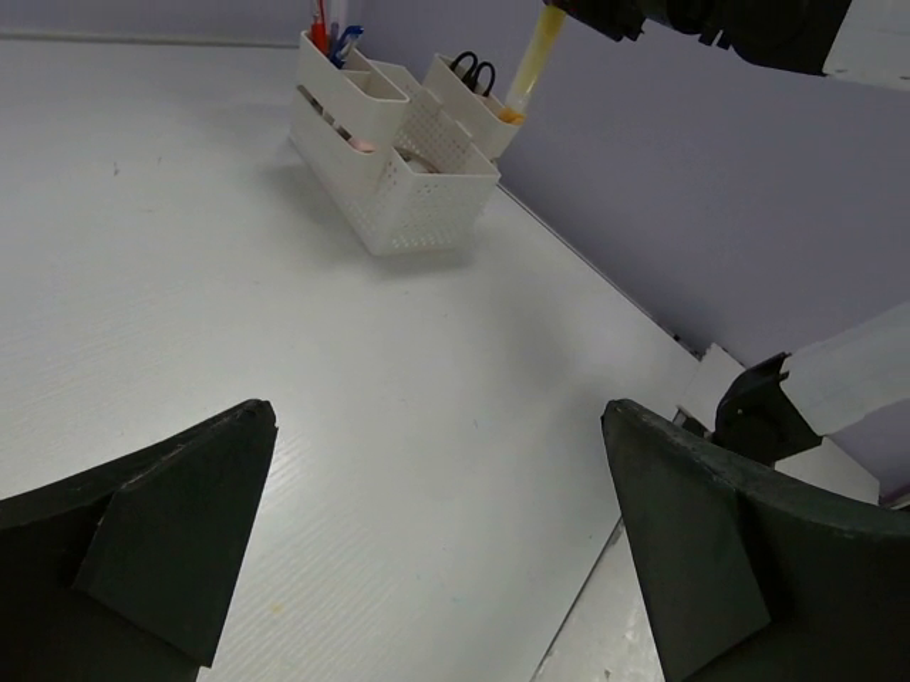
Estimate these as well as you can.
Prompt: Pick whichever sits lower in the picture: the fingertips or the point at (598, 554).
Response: The point at (598, 554).

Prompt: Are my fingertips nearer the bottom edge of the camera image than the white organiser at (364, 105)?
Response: Yep.

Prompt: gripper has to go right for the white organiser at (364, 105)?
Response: Nope.

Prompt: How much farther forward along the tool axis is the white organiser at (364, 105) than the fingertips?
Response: 36.9 cm.

